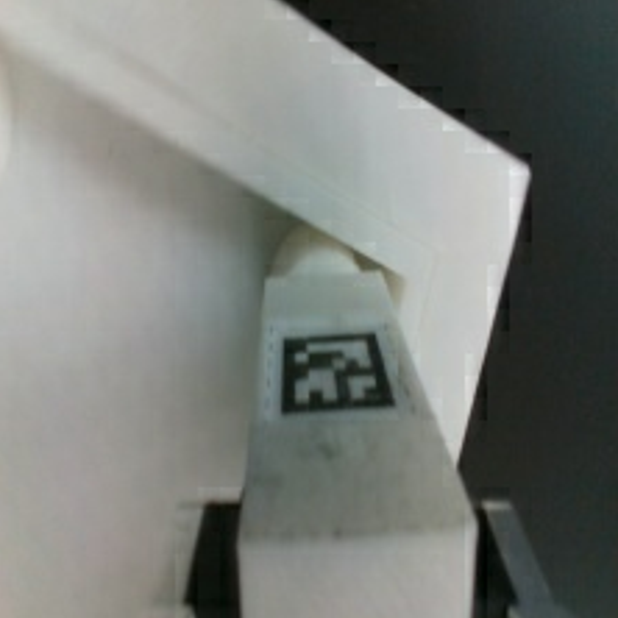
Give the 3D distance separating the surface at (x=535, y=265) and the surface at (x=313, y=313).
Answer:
~9.8 cm
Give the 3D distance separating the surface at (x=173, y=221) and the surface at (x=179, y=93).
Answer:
~3.7 cm
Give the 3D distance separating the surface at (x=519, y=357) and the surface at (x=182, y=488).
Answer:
~12.4 cm
